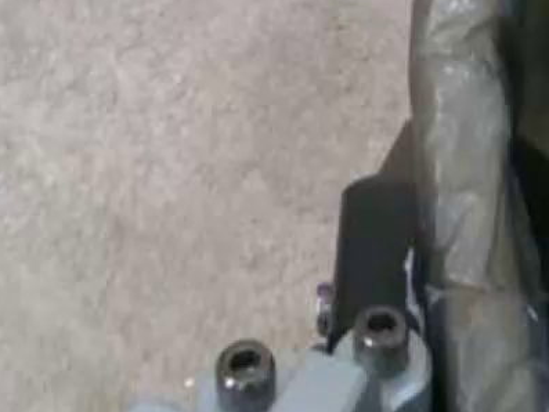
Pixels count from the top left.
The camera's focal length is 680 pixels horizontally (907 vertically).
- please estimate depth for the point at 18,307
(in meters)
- About 0.306 meters
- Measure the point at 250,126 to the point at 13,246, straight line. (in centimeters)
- About 11.1 centimeters
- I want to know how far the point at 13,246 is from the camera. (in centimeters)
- About 31.6 centimeters
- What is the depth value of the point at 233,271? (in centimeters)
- About 31.0 centimeters
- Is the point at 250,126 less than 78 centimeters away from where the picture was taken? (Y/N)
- Y
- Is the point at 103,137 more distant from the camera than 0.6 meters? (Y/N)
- N
